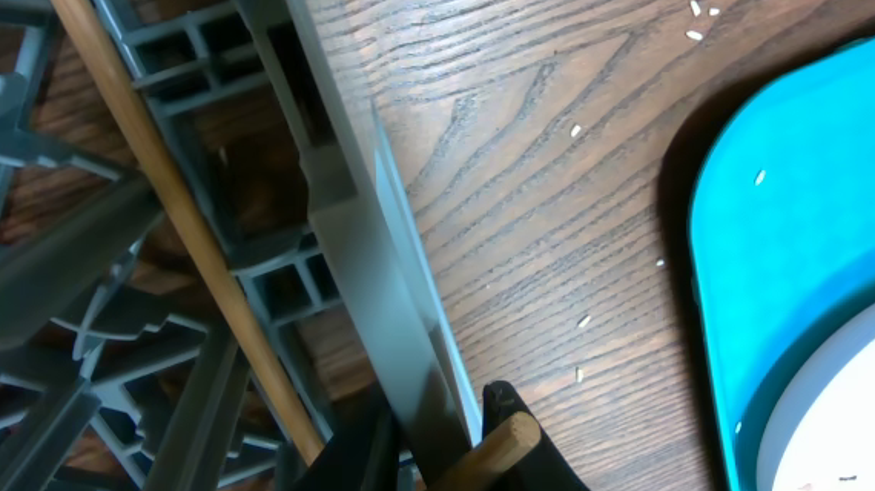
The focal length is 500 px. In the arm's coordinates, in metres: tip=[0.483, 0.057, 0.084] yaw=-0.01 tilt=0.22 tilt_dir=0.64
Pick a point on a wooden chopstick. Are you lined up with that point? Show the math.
Wooden chopstick: pixel (495, 448)
Spot straight below the gripper: (395, 242)
Error right in the picture ≈ 0.004 m
Error up in the picture ≈ 0.011 m (as if seen from straight overhead; perspective puts the point's pixel below the landing spot)
Picture right, in the arm's axes = (cos(yaw), sin(yaw)) = (cos(-0.01), sin(-0.01)) = (1.000, -0.010)
Picture up, in the arm's axes = (-sin(yaw), cos(yaw)) = (0.010, 1.000)
Move = error right × picture right + error up × picture up = 0.004 × (1.000, -0.010) + 0.011 × (0.010, 1.000) = (0.004, 0.011) m
Target = tip + move = (0.483, 0.057) + (0.004, 0.011) = (0.487, 0.068) m
Length of the move = √(0.004² + 0.011²) = 0.012 m
Lined up (within 0.02 m)? 0.012 < 0.02, so yes
